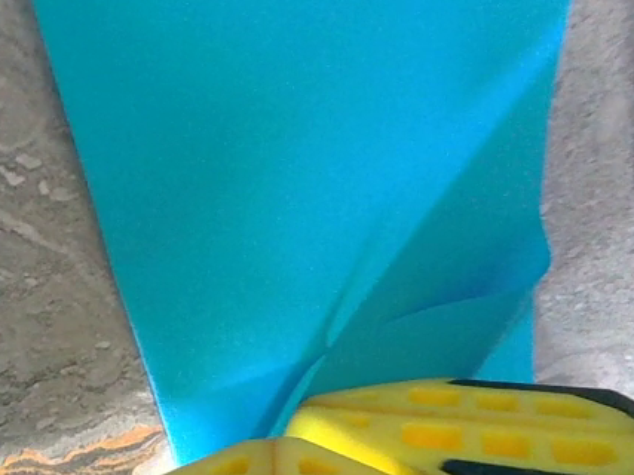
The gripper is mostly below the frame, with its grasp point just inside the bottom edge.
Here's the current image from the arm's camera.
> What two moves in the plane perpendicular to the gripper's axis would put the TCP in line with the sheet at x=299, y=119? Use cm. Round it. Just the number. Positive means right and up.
(0, 5)
